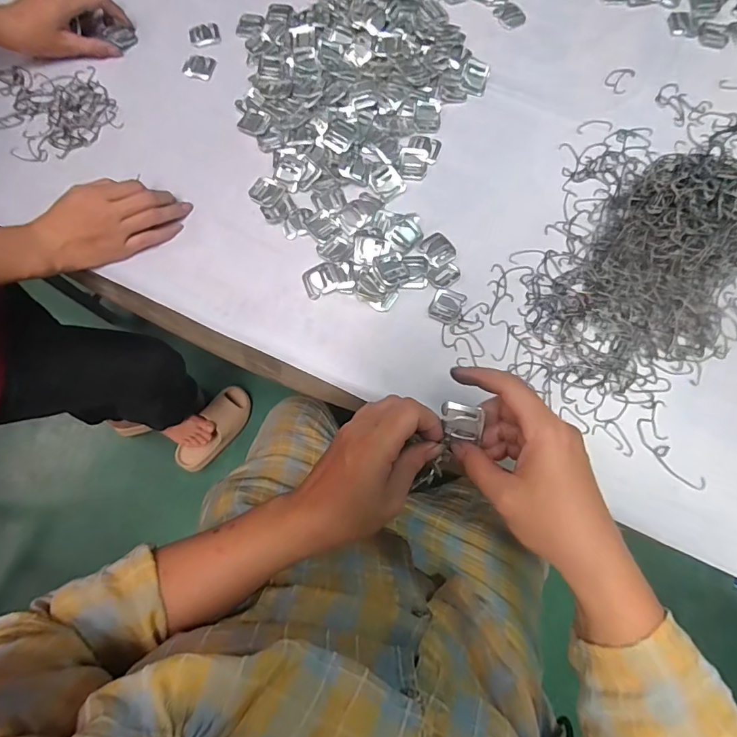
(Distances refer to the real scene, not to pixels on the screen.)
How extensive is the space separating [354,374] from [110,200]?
28.7 cm

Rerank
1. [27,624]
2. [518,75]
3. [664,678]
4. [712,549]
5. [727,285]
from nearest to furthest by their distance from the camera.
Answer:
1. [664,678]
2. [27,624]
3. [712,549]
4. [727,285]
5. [518,75]

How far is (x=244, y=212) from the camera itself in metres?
0.465

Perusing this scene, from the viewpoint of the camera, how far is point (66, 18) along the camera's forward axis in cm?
47.0

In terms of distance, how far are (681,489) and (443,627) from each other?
0.813ft

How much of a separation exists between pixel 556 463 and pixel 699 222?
12.08 inches

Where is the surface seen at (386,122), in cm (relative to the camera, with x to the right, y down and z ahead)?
(1.9, -27.0, 48.8)

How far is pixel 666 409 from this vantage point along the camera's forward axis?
0.424m

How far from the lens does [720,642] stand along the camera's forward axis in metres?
1.107

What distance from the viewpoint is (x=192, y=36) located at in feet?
1.705

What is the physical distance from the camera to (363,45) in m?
0.508

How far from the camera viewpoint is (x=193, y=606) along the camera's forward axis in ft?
0.976

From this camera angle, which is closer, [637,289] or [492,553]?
[637,289]

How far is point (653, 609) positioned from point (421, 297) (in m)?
0.294

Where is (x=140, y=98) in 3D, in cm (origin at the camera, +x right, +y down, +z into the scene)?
(-26.1, -30.9, 49.9)

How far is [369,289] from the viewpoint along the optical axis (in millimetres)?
434

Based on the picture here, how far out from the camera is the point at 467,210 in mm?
471

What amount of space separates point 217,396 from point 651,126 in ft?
3.336

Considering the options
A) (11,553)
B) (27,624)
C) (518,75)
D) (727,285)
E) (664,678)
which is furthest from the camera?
(11,553)

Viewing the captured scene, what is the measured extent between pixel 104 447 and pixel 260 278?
0.983 meters

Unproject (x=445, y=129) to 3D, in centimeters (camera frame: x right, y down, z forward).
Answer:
(8.4, -26.4, 49.3)

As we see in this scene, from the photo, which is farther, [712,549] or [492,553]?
[492,553]
